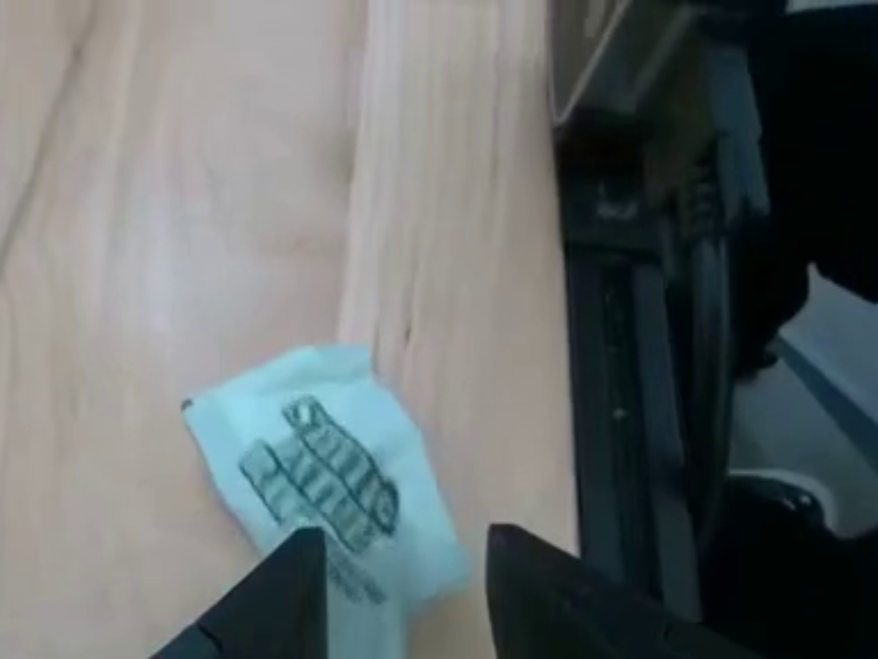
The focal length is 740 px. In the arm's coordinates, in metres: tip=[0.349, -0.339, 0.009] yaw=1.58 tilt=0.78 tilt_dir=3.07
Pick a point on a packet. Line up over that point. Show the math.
Packet: at (339, 509)
Spot straight below the gripper: (397, 555)
Gap right in the picture ≈ -0.009 m
Gap up in the picture ≈ 0.007 m
Picture right, in the arm's axes = (cos(yaw), sin(yaw)) = (cos(1.58), sin(1.58)) = (-0.009, 1.000)
Picture up, in the arm's axes = (-sin(yaw), cos(yaw)) = (-1.000, -0.009)
Move = gap right × picture right + gap up × picture up = -0.009 × (-0.009, 1.000) + 0.007 × (-1.000, -0.009) = (-0.007, -0.009) m
Goal = tip + move = (0.349, -0.339) + (-0.007, -0.009) = (0.342, -0.348) m
Length of the move = √((-0.007)² + (-0.009)²) = 0.011 m
Lined up before the move (within 0.02 m)? 0.011 < 0.02, so yes
